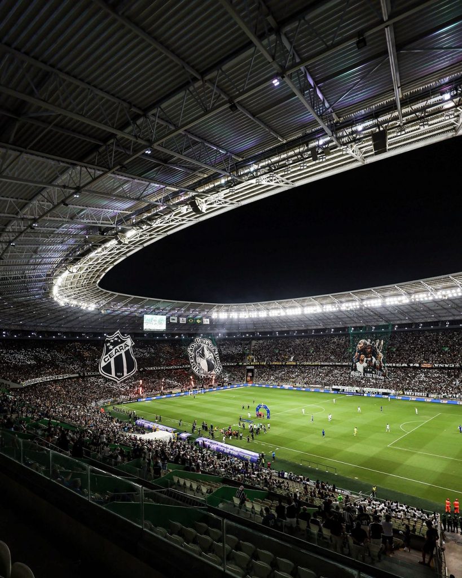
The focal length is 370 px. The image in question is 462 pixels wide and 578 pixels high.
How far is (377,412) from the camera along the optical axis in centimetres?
4644

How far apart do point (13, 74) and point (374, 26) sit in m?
10.2

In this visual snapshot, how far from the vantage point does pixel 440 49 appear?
1043 cm

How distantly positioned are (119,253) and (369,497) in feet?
91.6

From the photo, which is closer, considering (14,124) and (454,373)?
(14,124)

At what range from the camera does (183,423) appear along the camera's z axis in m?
42.6

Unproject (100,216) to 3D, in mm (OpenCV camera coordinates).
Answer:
(-8708, -4823, 24750)

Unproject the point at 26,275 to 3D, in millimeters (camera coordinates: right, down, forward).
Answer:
(-19956, -1347, 36250)

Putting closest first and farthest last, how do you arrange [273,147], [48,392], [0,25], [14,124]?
[0,25]
[14,124]
[273,147]
[48,392]

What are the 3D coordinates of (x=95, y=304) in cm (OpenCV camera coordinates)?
(-2209, 252, 6044)

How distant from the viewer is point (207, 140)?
15875 millimetres

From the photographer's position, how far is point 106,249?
32.0 m

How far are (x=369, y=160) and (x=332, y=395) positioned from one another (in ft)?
169

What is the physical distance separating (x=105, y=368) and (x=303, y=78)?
1809cm

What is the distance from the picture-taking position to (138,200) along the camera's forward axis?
62.4 ft

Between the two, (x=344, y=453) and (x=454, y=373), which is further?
(x=454, y=373)

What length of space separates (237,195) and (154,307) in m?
50.3

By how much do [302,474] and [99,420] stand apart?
20962mm

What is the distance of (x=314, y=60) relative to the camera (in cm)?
991

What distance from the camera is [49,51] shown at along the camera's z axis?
9.98 meters

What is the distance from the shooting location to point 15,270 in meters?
33.7

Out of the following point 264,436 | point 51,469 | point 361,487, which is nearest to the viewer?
point 51,469
